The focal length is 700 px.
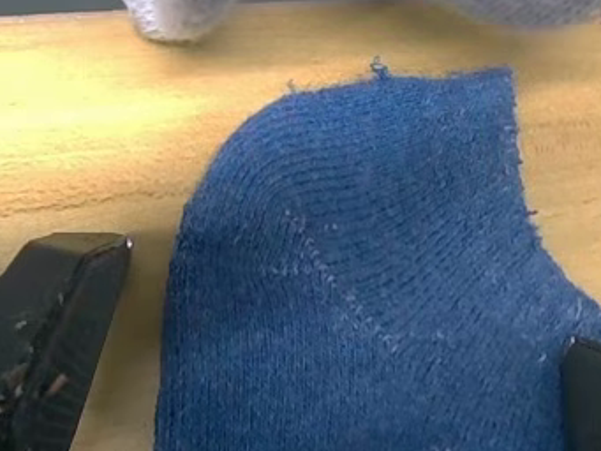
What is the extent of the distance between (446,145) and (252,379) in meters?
0.05

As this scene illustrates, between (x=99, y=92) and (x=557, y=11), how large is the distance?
72mm

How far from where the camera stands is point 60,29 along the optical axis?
12.0 centimetres

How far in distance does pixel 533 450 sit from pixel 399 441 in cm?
2.1

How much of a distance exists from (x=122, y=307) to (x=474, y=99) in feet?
0.22

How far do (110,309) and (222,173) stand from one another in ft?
0.09

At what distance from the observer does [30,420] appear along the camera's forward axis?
64 mm

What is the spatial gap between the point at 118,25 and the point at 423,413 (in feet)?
0.27

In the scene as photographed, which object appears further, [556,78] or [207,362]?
[556,78]

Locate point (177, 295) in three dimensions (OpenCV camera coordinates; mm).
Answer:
(-19, 11, 104)

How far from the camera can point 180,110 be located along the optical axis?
0.387 feet

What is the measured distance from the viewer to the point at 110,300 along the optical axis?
9.4cm

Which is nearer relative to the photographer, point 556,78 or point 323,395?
point 323,395

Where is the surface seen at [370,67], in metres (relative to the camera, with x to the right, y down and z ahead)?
(0.012, -0.028, 0.128)

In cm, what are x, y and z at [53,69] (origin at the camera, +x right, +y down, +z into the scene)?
(-4.1, -2.6, 11.7)

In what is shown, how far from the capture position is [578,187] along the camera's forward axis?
0.431 ft

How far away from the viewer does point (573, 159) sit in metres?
0.13

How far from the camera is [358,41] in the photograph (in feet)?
0.43

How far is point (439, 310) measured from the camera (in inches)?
4.26

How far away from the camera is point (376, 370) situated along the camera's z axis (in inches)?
4.09
